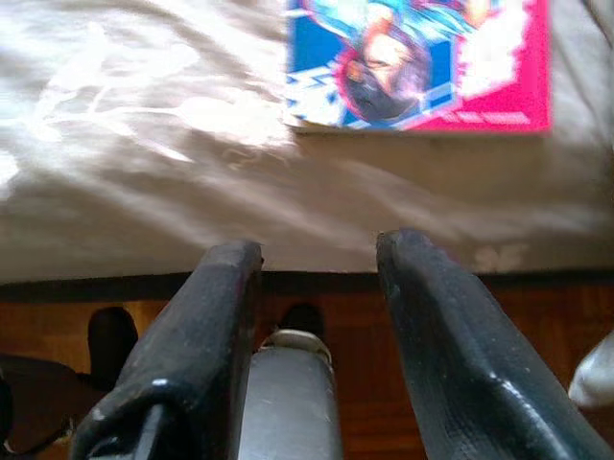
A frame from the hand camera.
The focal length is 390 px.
Query: Please compute the straight-line distance between pixel (x=457, y=327) and pixel (x=175, y=241).
[1] 0.489 m
[2] 0.234 m
Result: 2
Query: Need the closer of pixel (x=457, y=327) and pixel (x=536, y=74) to the camera.
[1] pixel (x=457, y=327)
[2] pixel (x=536, y=74)
Result: 1
Query: Not the pixel distance, the real one: how far is pixel (x=460, y=246) from pixel (x=309, y=269)?
[1] 0.105 m
[2] 0.210 m
Result: 1
